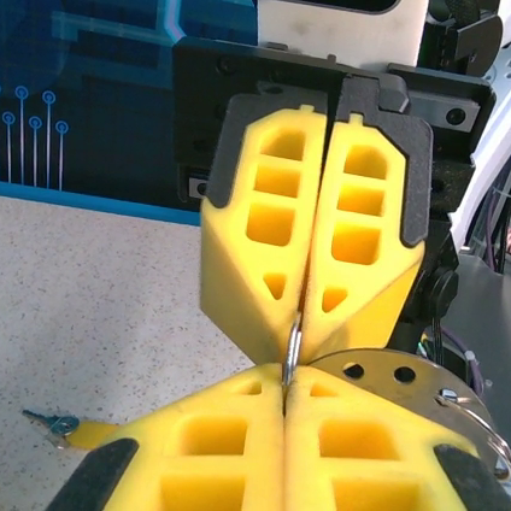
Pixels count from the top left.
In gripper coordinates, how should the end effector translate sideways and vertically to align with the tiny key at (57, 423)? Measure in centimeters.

left by 15.6 cm and down by 19.6 cm

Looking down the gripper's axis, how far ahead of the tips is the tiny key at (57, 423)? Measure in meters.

0.151 m

